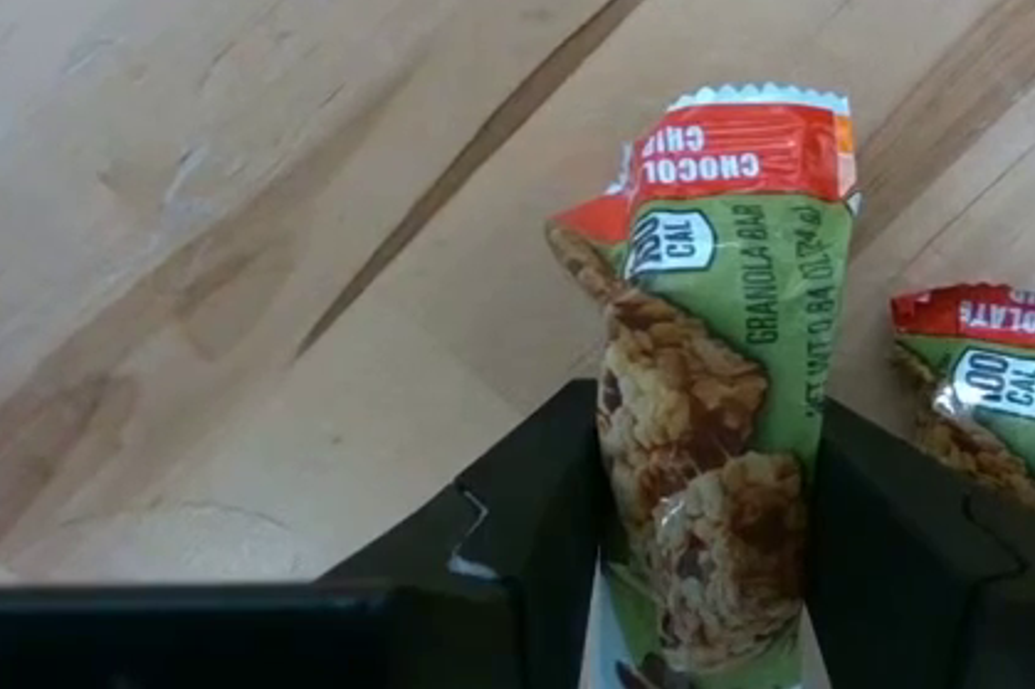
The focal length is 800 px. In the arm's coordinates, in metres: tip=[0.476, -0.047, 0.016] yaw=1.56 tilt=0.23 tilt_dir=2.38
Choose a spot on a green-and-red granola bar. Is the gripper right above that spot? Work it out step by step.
Green-and-red granola bar: at (712, 418)
Where the gripper would land: (690, 416)
Gap right in the picture ≈ -0.005 m (measured in the arm's xy plane; from this camera angle, the point appears right of the landing spot)
Gap up in the picture ≈ 0.010 m
Picture right, in the arm's axes = (cos(yaw), sin(yaw)) = (cos(1.56), sin(1.56)) = (0.011, 1.000)
Picture up, in the arm's axes = (-sin(yaw), cos(yaw)) = (-1.000, 0.011)
Move = gap right × picture right + gap up × picture up = -0.005 × (0.011, 1.000) + 0.010 × (-1.000, 0.011) = (-0.010, -0.005) m
Target = tip + move = (0.476, -0.047) + (-0.010, -0.005) = (0.466, -0.052) m
Length of the move = √((-0.010)² + (-0.005)²) = 0.011 m
Lined up (within 0.02 m)? 0.011 < 0.02, so yes
